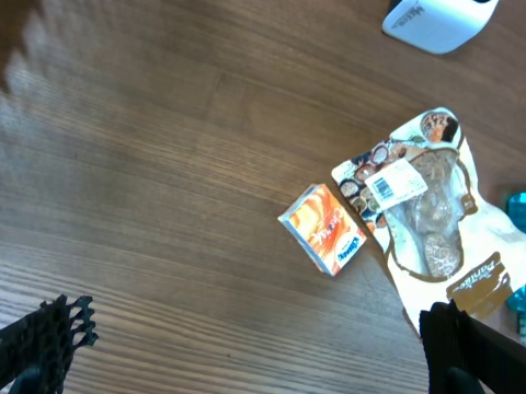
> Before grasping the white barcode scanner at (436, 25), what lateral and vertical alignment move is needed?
right by 18.6 centimeters, then up by 7.2 centimeters
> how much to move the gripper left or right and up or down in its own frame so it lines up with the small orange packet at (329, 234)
right by 7.5 centimeters, then down by 10.3 centimeters
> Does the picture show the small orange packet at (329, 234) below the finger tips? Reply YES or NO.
NO
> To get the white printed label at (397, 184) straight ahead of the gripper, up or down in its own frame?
down
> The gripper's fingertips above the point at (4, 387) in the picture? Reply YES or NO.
YES
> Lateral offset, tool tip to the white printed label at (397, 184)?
right by 14.8 centimeters
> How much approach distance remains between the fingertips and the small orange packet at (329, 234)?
20.9 centimeters
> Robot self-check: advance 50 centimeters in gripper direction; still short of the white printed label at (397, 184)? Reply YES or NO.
NO
